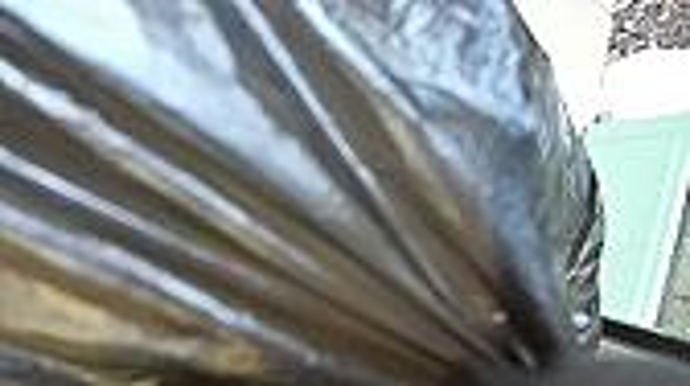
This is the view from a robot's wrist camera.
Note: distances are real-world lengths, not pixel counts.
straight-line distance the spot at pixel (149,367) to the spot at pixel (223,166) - 55mm
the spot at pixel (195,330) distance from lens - 96mm
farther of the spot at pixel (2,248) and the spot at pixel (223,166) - the spot at pixel (223,166)
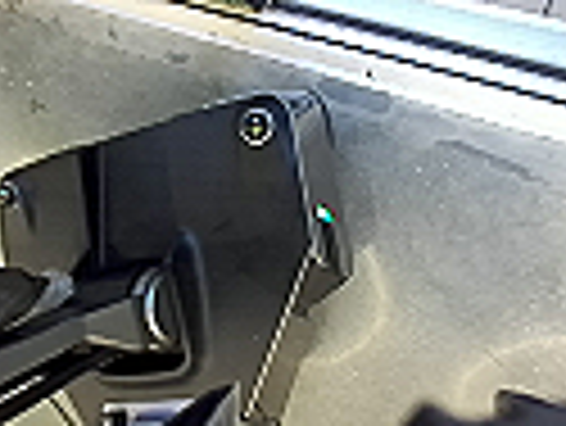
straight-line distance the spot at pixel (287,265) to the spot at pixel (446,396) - 503mm
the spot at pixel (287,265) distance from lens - 591mm
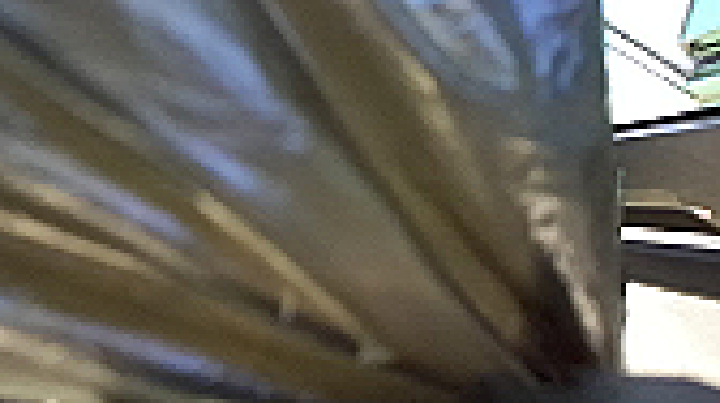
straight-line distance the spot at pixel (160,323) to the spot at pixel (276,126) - 54mm
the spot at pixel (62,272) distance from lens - 87mm
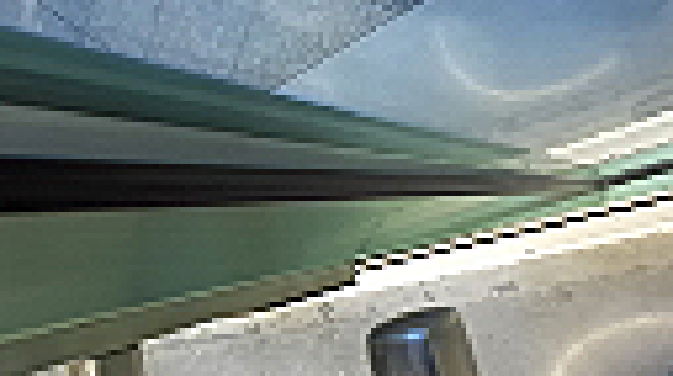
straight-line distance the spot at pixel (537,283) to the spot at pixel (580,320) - 107mm
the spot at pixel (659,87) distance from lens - 790mm
